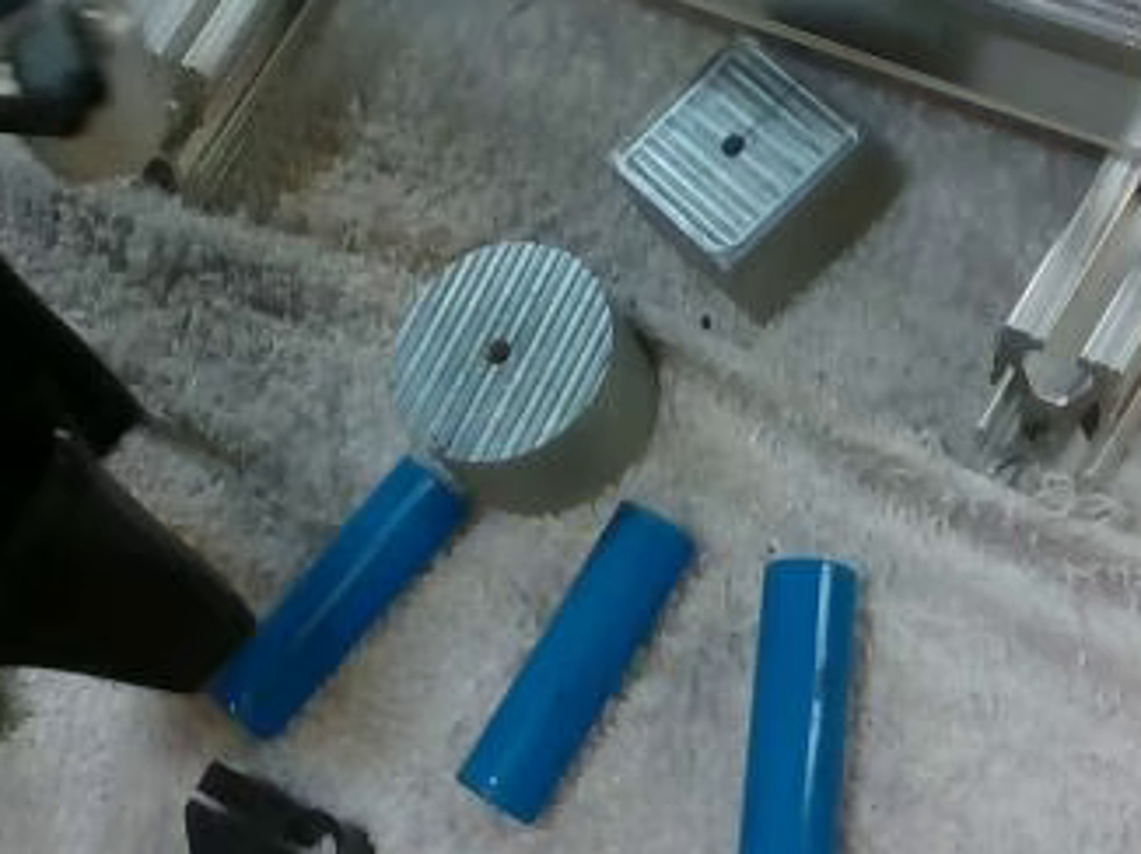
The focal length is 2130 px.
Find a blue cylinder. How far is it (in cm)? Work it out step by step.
Position in the image: (806, 631)
Endpoints: (749, 730), (846, 739)
Apparent size = √((846 − 749)² + (739 − 730)²) = 97 px
Actual size ≈ 1.8 cm
Distance from the camera = focal length × actual size / apparent size = 2130 × 1.8 / 97 = 39.5 cm
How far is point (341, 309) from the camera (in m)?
0.48
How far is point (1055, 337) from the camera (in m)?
0.40
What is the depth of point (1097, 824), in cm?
37.9
